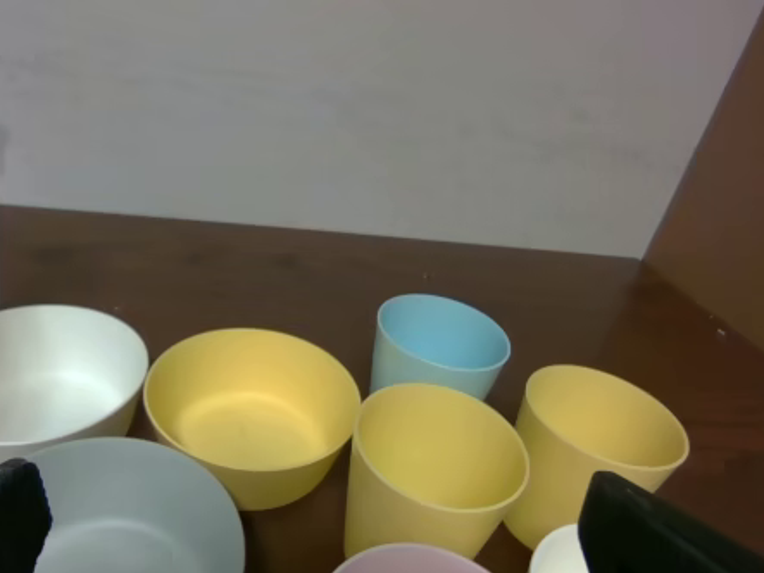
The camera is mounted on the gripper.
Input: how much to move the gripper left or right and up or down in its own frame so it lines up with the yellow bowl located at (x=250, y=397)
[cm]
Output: Left 3.7 centimetres / down 13.4 centimetres.
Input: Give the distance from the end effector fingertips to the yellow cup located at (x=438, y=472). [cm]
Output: 20.6 centimetres.
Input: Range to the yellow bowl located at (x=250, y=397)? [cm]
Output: 36.6 centimetres.
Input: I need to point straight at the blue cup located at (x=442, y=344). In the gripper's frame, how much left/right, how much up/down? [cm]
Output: Right 8.5 centimetres / down 9.6 centimetres.
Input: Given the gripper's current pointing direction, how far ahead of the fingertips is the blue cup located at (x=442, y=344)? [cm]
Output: 24.0 centimetres.
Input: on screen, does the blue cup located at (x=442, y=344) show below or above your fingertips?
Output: Above.
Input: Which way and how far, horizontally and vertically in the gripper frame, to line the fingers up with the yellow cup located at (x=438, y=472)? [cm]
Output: Right 6.7 centimetres / down 12.2 centimetres.
